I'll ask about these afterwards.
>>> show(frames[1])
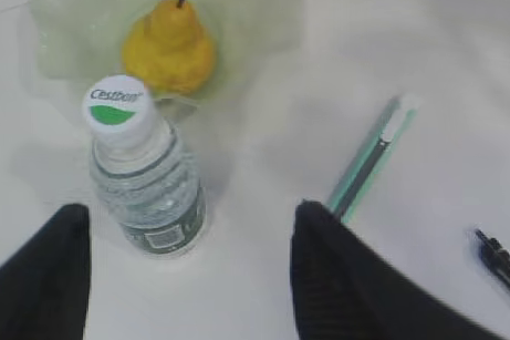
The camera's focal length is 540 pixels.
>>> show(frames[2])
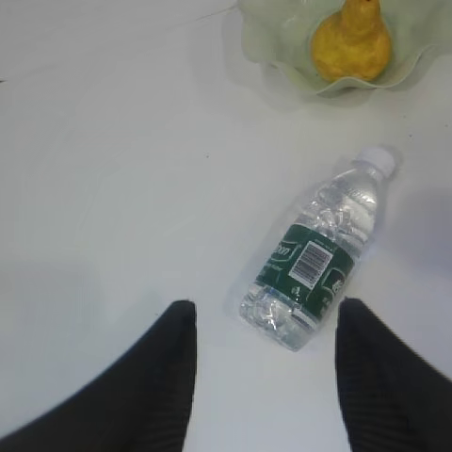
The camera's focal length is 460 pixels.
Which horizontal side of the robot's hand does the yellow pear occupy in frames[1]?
left

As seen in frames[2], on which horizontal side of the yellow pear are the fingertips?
left

